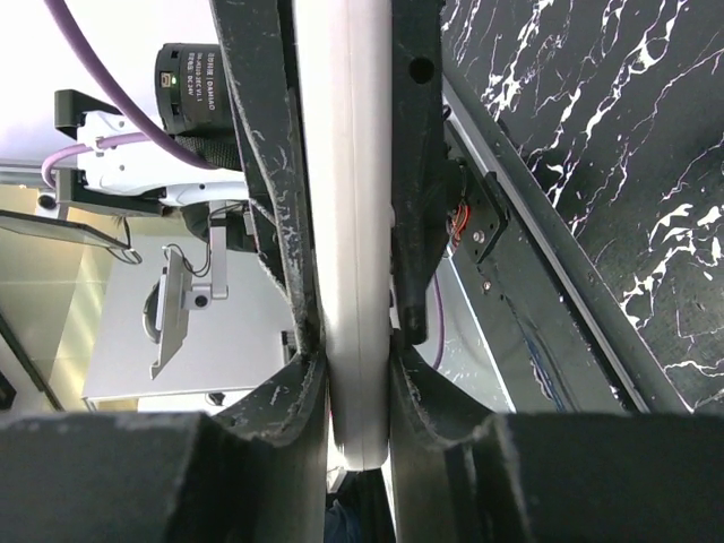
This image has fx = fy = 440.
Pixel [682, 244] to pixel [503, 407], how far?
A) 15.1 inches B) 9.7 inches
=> B
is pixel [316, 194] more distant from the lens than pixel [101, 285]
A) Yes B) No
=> B
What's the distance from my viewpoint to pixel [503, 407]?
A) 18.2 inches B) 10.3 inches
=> A
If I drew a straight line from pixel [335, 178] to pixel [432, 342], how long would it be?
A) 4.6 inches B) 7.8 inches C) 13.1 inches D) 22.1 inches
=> D
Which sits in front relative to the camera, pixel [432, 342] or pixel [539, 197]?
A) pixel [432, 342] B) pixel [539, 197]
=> B
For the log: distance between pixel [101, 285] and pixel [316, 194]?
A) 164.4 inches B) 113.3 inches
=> A
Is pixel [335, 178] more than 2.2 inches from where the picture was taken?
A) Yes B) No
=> A
